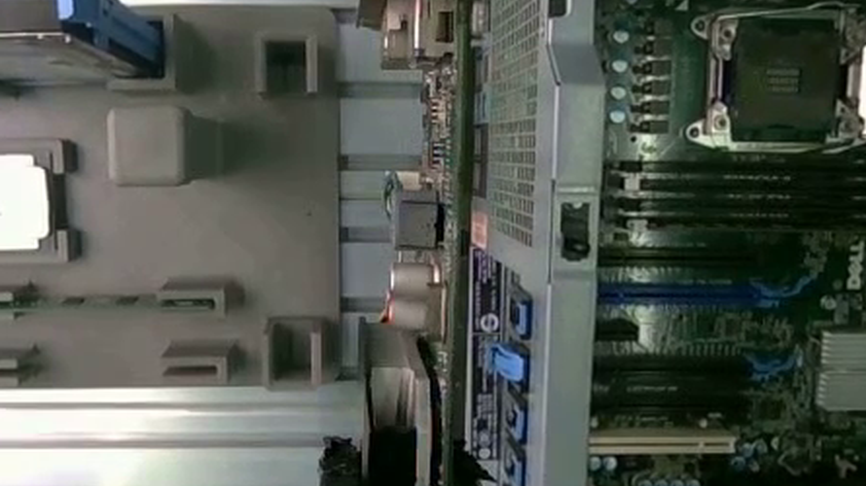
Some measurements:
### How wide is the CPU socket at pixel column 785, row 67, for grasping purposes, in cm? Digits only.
8.1

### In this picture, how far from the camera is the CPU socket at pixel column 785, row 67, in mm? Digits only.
405

